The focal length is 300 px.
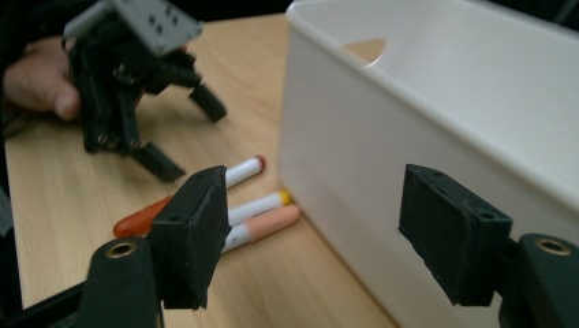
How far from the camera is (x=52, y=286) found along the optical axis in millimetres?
190

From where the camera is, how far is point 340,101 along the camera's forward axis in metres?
0.152

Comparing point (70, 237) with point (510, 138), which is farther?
point (510, 138)

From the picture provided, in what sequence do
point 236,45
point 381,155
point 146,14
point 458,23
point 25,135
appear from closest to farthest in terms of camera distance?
point 381,155 < point 146,14 < point 458,23 < point 25,135 < point 236,45

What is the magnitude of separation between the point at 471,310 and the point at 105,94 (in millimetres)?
267

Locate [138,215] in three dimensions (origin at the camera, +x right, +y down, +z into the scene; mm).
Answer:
(-109, 37, 216)

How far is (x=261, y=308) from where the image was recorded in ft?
0.644

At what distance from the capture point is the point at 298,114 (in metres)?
0.193

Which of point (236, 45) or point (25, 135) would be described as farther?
point (236, 45)

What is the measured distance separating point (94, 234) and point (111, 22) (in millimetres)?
152

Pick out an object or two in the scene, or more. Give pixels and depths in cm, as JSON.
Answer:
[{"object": "bin wall", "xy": [422, 116], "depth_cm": 11.5}]

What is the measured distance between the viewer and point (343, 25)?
8.71 inches

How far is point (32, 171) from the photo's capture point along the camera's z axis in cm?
25.2

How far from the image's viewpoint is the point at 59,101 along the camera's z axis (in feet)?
0.704

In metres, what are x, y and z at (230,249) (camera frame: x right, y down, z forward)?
(-0.042, 0.061, 0.215)

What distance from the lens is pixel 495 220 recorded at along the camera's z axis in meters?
0.063

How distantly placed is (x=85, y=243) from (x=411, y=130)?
229 millimetres

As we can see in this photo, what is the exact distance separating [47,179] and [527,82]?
39.9 centimetres
